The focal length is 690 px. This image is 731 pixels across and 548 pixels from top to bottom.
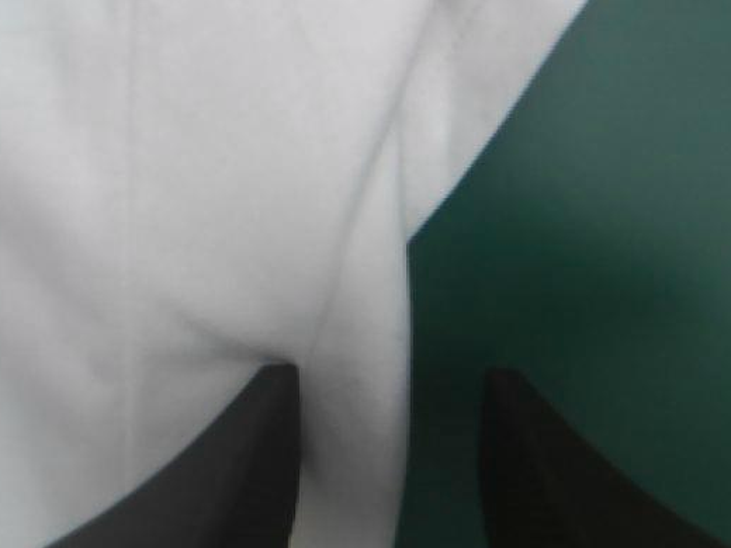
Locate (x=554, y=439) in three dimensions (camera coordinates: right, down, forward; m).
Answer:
(0.025, 0.022, 0.094)

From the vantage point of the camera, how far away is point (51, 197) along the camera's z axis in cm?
12.2

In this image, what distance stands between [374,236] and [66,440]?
0.244 feet

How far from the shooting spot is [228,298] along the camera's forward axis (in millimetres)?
125

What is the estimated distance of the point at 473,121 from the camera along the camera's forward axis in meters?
0.117

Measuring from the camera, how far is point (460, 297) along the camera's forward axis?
12.9 centimetres

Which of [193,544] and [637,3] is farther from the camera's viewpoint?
[637,3]

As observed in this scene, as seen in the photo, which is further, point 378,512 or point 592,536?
point 378,512

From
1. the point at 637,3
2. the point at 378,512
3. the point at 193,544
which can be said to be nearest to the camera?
the point at 193,544

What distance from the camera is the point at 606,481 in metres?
0.085

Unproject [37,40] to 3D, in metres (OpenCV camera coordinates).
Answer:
(-0.055, -0.040, 0.118)

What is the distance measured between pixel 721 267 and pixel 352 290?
0.066 meters

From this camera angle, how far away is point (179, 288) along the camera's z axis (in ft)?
0.411

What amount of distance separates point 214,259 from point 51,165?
3.2 centimetres

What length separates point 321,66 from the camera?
0.114 metres

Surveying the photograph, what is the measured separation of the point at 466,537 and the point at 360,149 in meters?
0.084

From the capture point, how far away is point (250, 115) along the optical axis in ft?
0.385

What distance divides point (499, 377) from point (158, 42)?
7.9 centimetres

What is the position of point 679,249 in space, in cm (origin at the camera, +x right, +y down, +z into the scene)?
(5.6, -0.4, 12.3)

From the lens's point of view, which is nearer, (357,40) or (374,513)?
(357,40)

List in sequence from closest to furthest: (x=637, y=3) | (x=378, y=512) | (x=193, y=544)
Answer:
(x=193, y=544)
(x=637, y=3)
(x=378, y=512)

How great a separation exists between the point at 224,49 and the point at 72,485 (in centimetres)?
9.2

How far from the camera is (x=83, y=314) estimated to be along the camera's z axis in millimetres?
130
